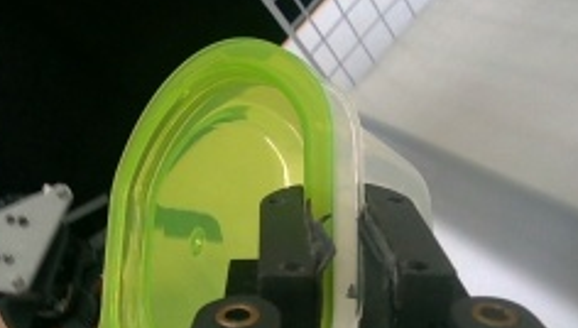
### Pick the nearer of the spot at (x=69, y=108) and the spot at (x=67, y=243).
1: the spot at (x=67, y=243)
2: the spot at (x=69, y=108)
1

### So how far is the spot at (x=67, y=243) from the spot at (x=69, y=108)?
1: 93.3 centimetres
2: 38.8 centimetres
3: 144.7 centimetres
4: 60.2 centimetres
1

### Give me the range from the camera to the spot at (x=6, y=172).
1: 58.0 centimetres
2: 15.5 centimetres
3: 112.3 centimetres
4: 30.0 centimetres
3

